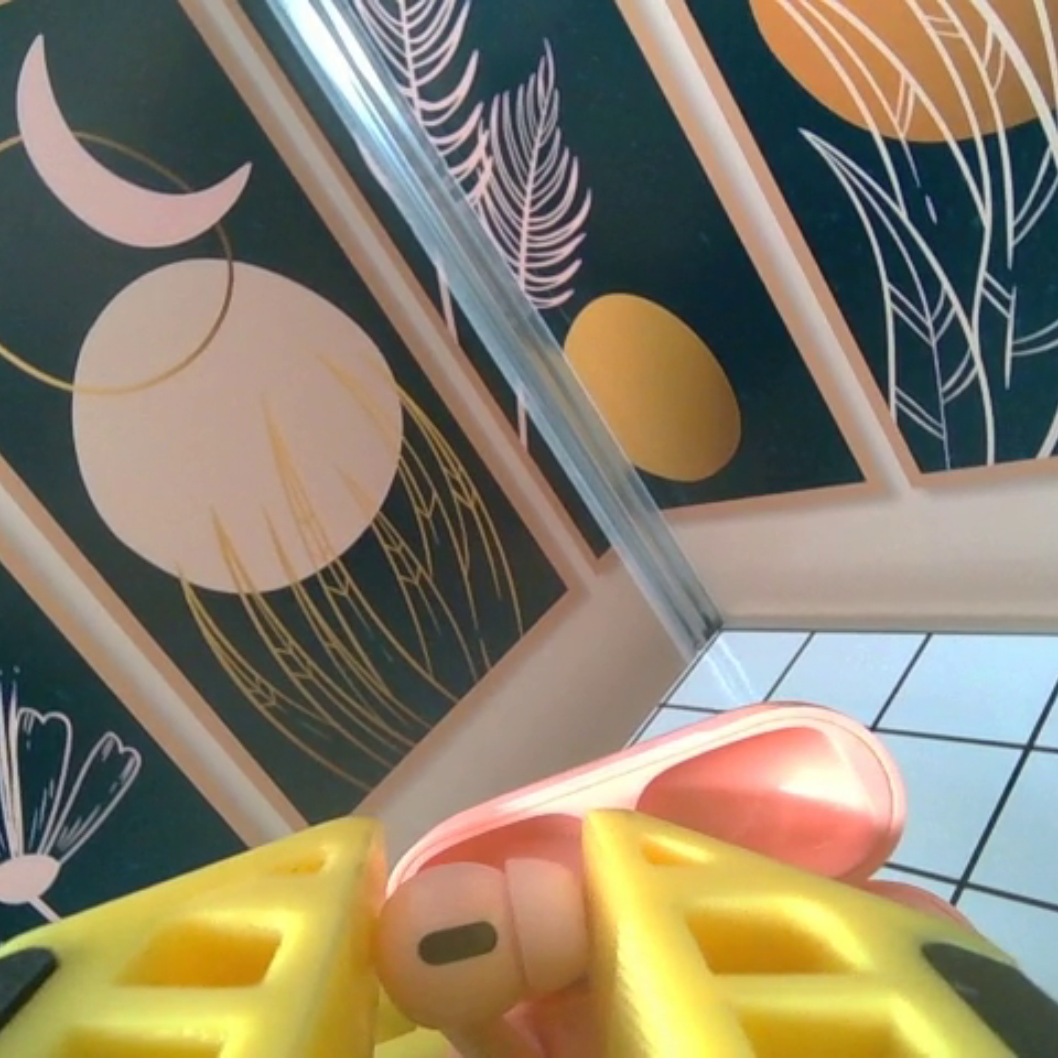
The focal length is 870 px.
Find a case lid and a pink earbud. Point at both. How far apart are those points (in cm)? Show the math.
Case lid: at (743, 790), depth ~ 9.7 cm
Pink earbud: at (472, 935), depth ~ 8.2 cm
Difference in the image plane ~ 3.2 cm
Depth difference = 9.7 - 8.2 = 1.5 cm
Distance = sqrt(difference in the image plane**2 + depth difference**2) = sqrt(3.2**2 + 1.5**2) = 3.5 cm
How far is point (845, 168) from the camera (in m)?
0.506
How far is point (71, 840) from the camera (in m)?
0.575
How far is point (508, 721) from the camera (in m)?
0.758
